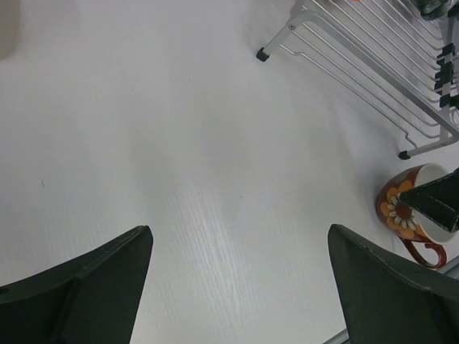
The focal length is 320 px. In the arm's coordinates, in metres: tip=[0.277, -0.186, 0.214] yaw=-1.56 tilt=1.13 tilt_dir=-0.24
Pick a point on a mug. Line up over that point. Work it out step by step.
Mug: pixel (406, 222)
Going straight down, the gripper lands at: (150, 245)
Error right in the picture ≈ 0.321 m
Error up in the picture ≈ 0.032 m
Picture right, in the arm's axes = (cos(yaw), sin(yaw)) = (cos(-1.56), sin(-1.56)) = (0.011, -1.000)
Picture up, in the arm's axes = (-sin(yaw), cos(yaw)) = (1.000, 0.011)
Move = error right × picture right + error up × picture up = 0.321 × (0.011, -1.000) + 0.032 × (1.000, 0.011) = (0.036, -0.321) m
Goal = tip + move = (0.277, -0.186) + (0.036, -0.321) = (0.313, -0.507) m
Distance to move = √(0.036² + (-0.321)²) = 0.323 m
Lined up to begin with (within 0.02 m)? 0.323 ≥ 0.02, so no
